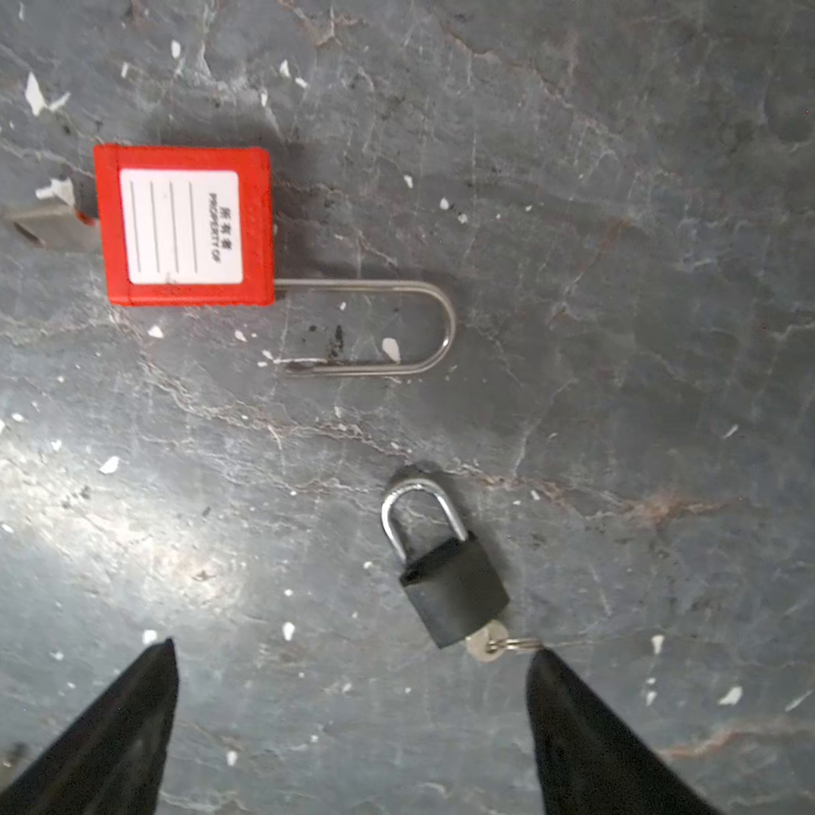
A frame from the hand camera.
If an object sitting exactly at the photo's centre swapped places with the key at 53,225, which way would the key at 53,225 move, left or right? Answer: Right
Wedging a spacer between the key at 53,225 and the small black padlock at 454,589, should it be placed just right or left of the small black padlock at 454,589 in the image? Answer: Left
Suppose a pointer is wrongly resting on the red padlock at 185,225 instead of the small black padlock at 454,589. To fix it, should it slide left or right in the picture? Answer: Right
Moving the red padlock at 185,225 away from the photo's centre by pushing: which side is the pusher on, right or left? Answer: Right
